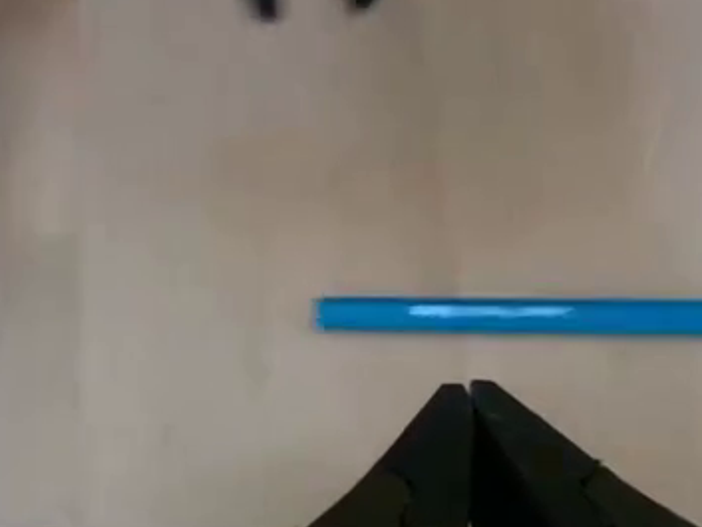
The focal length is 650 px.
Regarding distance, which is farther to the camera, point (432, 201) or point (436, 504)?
point (432, 201)

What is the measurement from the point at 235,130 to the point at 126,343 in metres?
0.057

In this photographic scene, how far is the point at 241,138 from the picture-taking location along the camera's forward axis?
0.162 meters

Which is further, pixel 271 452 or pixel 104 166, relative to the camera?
pixel 104 166

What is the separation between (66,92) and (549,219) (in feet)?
0.420

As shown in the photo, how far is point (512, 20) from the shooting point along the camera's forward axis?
156 millimetres

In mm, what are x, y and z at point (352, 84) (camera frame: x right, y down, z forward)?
(1, -43, 160)

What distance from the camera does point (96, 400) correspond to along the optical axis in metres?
0.148

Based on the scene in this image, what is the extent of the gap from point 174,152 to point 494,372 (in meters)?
0.094

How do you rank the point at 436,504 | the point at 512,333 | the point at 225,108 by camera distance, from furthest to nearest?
the point at 225,108
the point at 512,333
the point at 436,504

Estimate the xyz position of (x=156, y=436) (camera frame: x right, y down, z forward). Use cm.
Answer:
(-4.2, 3.8, 14.2)

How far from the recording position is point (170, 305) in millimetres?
152

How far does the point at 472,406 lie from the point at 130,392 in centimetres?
8.7

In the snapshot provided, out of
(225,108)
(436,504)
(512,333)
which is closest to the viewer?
(436,504)

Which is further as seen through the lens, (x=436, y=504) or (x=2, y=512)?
(x=2, y=512)

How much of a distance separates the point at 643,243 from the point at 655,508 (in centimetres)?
8.5

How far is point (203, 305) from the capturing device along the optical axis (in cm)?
15.0

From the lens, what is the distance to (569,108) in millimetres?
147

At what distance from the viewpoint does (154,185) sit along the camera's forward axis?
163mm

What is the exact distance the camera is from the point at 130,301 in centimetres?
15.4

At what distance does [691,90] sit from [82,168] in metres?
0.147

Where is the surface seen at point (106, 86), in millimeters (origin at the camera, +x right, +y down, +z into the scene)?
(-63, -45, 175)

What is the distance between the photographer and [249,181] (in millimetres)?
158
